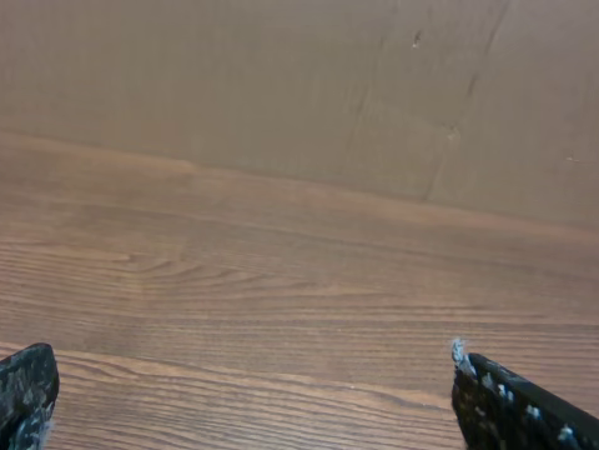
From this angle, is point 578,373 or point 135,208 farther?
point 135,208

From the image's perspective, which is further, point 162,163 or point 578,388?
point 162,163

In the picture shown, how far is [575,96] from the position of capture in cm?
61.6

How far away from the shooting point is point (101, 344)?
0.287 m

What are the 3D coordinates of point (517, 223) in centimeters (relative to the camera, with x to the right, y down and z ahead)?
(34.4, -0.3, 67.6)

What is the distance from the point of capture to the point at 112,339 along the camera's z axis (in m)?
0.294

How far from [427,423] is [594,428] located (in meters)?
0.264

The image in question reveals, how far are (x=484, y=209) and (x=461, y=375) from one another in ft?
2.148

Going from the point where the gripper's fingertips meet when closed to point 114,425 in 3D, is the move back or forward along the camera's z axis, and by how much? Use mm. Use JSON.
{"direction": "forward", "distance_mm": 144}

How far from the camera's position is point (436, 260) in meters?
0.511

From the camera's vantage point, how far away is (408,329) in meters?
0.387

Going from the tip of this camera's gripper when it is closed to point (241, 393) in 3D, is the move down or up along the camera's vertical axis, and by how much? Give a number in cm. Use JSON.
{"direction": "down", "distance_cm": 8.5}

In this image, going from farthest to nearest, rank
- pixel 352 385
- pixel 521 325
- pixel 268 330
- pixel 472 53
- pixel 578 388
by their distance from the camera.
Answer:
1. pixel 472 53
2. pixel 521 325
3. pixel 578 388
4. pixel 268 330
5. pixel 352 385

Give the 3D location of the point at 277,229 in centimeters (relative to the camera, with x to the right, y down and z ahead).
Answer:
(-2.7, 0.5, 49.0)

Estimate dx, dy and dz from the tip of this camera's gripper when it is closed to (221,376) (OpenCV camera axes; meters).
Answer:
(-0.047, 0.076, 0.195)

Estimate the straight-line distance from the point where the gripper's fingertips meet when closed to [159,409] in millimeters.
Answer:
200

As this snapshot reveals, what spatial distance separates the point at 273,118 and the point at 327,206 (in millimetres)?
152

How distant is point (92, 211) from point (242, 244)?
17.1 centimetres

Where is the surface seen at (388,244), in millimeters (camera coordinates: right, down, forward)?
(111, 24, 522)

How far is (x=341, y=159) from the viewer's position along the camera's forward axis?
0.631 meters

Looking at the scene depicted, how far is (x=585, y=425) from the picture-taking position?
0.219 ft

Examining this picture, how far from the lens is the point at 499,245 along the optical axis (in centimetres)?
59.2

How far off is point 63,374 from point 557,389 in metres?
0.395

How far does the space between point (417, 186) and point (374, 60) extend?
0.209m

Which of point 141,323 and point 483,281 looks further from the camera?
point 483,281

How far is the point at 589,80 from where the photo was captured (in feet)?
1.988

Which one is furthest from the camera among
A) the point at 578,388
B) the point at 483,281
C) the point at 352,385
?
the point at 483,281
